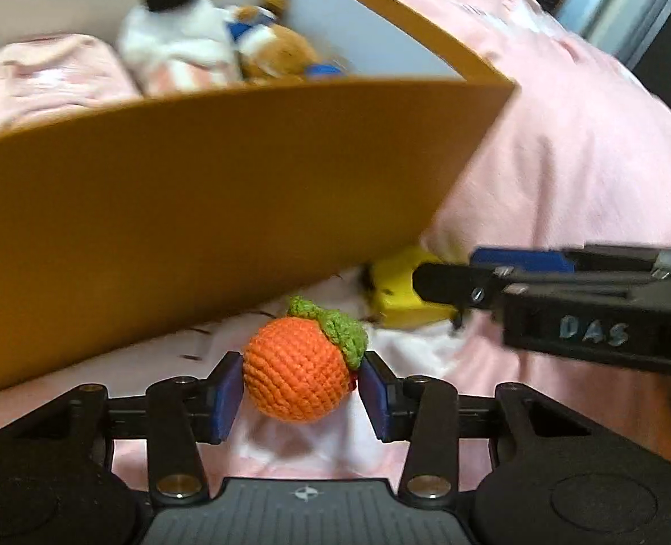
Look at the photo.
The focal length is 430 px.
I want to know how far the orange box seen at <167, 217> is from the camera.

11.6 centimeters

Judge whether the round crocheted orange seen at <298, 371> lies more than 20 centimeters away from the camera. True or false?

false

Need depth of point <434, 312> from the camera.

23.3 centimeters

